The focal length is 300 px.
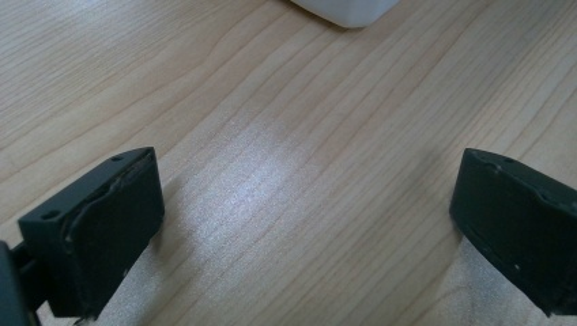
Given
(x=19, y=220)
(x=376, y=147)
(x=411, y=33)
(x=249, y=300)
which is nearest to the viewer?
(x=19, y=220)

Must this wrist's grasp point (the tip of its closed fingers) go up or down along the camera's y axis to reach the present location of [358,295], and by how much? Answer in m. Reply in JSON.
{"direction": "down", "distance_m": 0.038}

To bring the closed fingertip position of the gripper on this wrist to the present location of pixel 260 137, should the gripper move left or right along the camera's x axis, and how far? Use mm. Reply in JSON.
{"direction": "left", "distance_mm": 20}

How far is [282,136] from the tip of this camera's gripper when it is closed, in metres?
0.017

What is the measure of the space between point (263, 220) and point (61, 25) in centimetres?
12.3

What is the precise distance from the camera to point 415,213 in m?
0.099

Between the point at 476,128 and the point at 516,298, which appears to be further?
the point at 476,128

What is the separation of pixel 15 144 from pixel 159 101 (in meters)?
0.052

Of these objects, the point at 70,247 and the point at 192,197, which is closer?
the point at 70,247

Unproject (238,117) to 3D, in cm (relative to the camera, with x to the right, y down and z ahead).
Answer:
(-1.9, -1.7, 11.2)

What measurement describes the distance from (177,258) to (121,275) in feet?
0.081

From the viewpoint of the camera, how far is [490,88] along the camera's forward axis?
0.119 metres

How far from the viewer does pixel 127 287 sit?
8.8 centimetres

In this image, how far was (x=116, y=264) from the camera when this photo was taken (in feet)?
0.217

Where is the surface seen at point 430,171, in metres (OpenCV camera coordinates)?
(0.051, 0.003, 0.105)

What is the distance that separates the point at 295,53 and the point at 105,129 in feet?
0.262

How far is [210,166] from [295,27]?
7.3 cm

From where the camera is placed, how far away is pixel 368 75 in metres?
0.121

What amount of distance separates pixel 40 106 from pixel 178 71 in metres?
0.053

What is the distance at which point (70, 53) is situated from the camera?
121 millimetres

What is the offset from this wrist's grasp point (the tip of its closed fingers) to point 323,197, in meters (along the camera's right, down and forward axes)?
(0.002, 0.010, -0.011)

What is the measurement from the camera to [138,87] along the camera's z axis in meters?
0.116

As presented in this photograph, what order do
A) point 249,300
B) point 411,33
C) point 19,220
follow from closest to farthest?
point 19,220 < point 249,300 < point 411,33

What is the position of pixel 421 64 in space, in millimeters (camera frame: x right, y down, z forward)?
(56, -42, 124)

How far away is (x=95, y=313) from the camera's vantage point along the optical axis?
0.060 metres

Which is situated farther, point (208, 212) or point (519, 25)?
point (519, 25)

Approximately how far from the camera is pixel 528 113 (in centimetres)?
11.5
